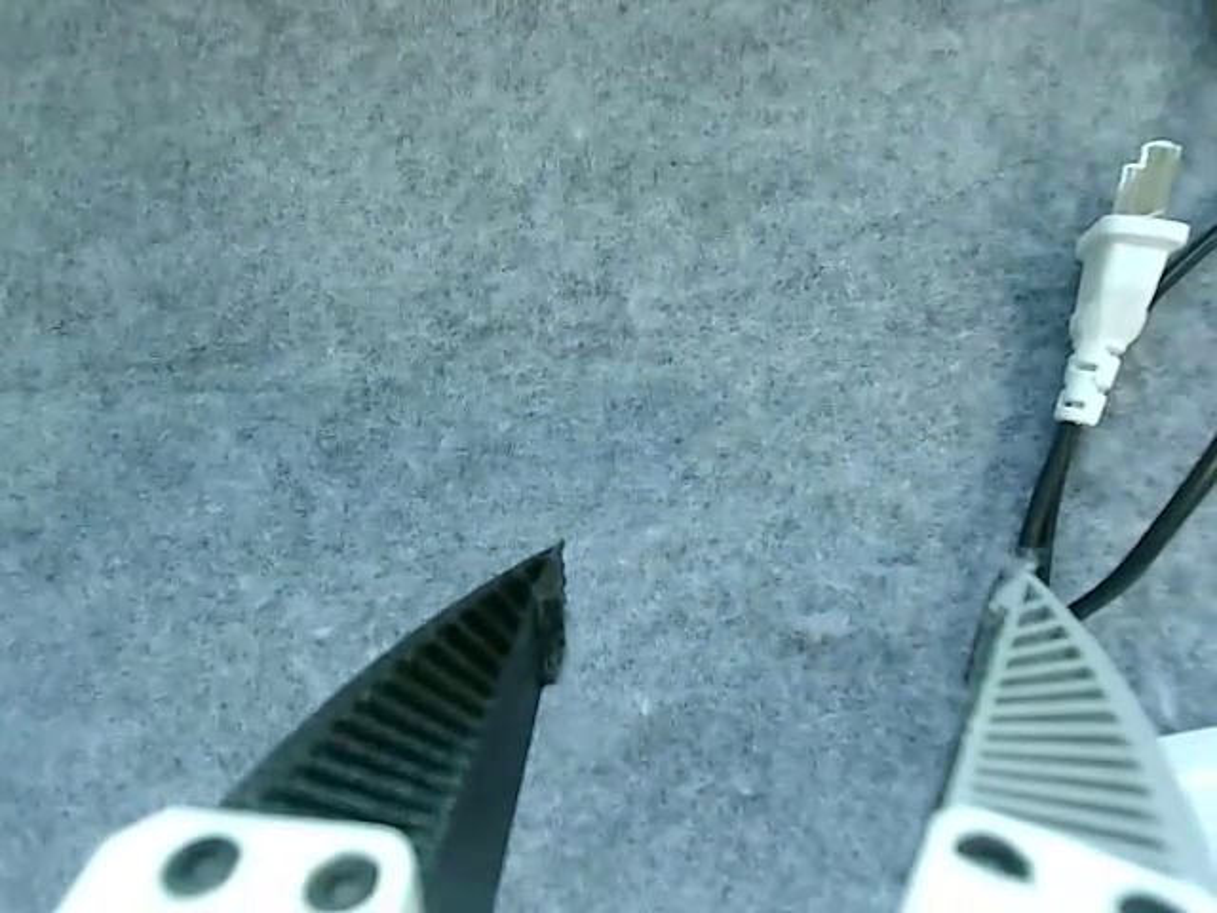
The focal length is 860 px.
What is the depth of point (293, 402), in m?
0.197
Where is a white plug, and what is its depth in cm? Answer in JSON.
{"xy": [1126, 248], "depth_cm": 16.0}
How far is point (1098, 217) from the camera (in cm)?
17.6
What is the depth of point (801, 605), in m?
0.179
